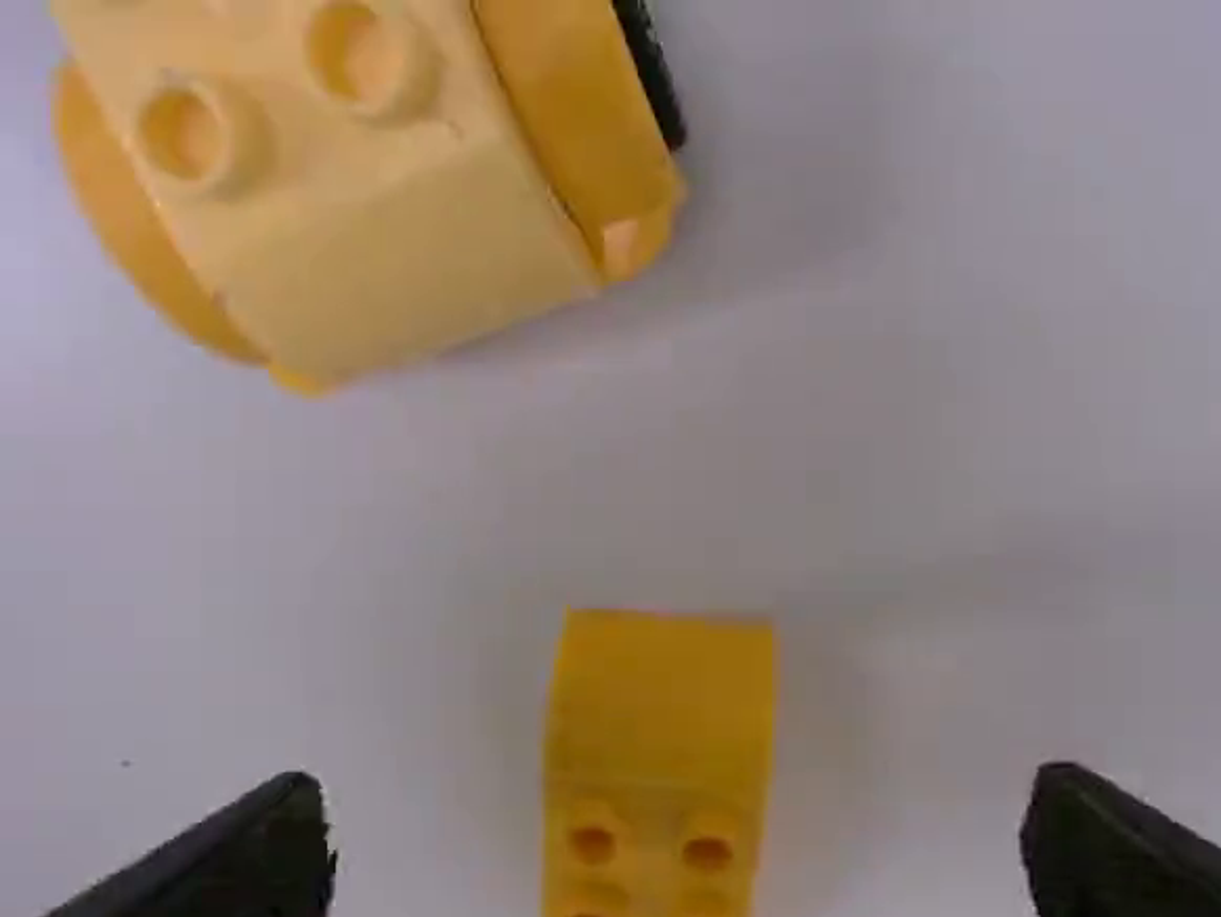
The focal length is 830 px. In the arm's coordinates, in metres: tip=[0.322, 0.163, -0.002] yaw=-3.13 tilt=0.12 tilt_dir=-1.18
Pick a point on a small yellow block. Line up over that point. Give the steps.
Small yellow block: pixel (661, 790)
Going straight down, the gripper lands at: (684, 748)
Offset right in the picture ≈ -0.003 m
Offset up in the picture ≈ -0.005 m
Picture right, in the arm's axes = (cos(yaw), sin(yaw)) = (cos(-3.13), sin(-3.13)) = (-1.000, -0.012)
Picture up, in the arm's axes = (-sin(yaw), cos(yaw)) = (0.012, -1.000)
Move = offset right * picture right + offset up * picture up = -0.003 * (-1.000, -0.012) + (-0.005) * (0.012, -1.000) = (0.003, 0.005) m
Goal = tip + move = (0.322, 0.163) + (0.003, 0.005) = (0.325, 0.168) m
Length of the move = sqrt(0.003^2 + 0.005^2) = 0.006 m
Lined up already (within 0.02 m)? 0.006 < 0.02, so yes
